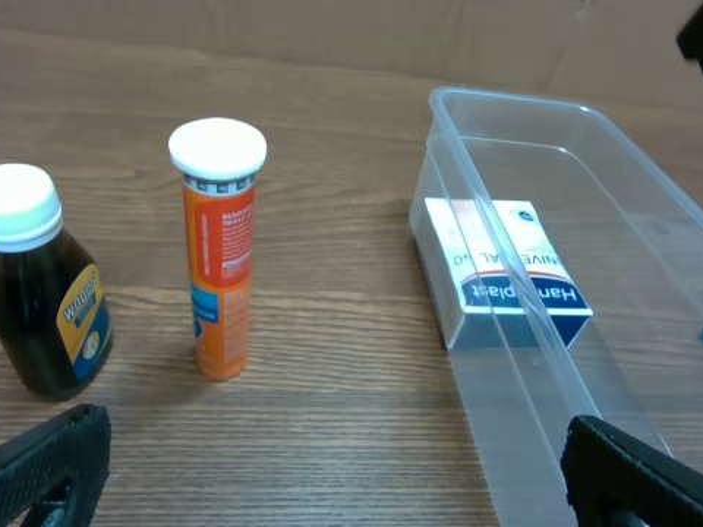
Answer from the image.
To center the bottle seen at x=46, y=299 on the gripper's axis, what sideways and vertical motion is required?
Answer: Left: 11.7 centimeters, then down: 2.4 centimeters.
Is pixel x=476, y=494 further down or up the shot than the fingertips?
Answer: Down.
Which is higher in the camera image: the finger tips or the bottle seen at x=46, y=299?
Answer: The bottle seen at x=46, y=299.
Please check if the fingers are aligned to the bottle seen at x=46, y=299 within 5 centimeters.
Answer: No.
